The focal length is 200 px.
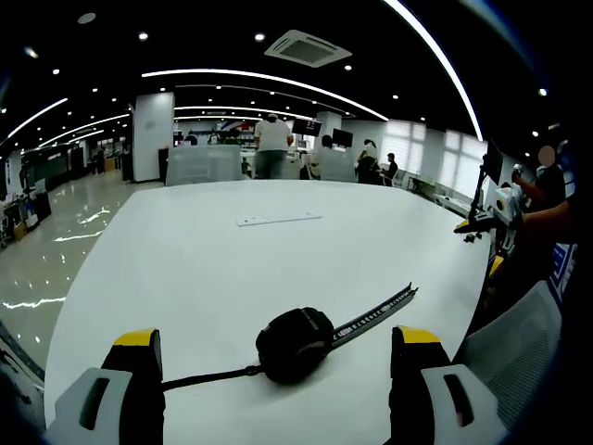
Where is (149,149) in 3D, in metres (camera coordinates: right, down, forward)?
(-3.618, -2.264, 3.913)

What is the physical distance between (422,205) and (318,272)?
122.5cm

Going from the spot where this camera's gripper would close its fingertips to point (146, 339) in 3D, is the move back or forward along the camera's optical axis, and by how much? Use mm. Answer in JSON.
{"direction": "back", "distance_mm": 48}

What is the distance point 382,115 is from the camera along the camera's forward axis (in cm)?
490.7

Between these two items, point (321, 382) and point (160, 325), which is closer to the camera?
point (321, 382)

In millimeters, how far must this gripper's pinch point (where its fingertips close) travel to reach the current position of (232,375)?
146

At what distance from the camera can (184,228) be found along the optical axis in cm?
50.2

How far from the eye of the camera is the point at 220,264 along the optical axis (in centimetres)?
38.0

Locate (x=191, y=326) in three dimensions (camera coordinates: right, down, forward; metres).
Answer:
(-0.137, 0.132, 0.238)

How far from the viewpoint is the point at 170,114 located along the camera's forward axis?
151.95 inches

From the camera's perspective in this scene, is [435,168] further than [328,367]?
Yes

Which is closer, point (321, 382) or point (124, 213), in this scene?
point (321, 382)

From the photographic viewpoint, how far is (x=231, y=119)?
5.533 m

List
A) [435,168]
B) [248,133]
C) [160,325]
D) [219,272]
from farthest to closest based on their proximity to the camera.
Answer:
[248,133] > [435,168] > [219,272] > [160,325]

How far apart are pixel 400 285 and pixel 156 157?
571.6 cm

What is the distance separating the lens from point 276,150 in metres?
2.858

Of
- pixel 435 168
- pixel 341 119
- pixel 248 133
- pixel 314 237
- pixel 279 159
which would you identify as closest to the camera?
pixel 314 237

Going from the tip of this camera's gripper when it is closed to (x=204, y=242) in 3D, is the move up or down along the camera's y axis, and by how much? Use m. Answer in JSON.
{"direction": "up", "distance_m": 0.041}

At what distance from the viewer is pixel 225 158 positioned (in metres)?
1.135

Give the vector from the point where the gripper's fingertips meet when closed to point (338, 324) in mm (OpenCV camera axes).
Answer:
(77, 79, 160)

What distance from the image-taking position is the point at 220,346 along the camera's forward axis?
0.220 meters

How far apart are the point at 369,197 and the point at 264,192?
617 mm

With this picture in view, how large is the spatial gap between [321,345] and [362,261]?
11.71 inches

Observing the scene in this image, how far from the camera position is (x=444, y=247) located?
56.3 centimetres

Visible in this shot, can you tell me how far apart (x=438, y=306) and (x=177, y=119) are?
24.256 ft

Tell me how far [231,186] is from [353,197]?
64.7 cm

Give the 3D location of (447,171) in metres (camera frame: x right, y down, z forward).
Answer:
(4.319, -1.731, 3.764)
